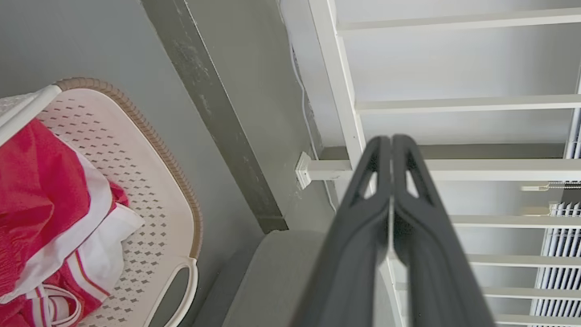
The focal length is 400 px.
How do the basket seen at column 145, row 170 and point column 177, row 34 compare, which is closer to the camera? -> The basket seen at column 145, row 170
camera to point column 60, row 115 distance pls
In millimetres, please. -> Approx. 470mm
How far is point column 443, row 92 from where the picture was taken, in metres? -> Approx. 1.016m
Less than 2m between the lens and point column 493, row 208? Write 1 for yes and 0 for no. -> 1
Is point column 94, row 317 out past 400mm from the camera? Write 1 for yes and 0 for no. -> 1
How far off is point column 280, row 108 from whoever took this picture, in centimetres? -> Approx. 94.2cm
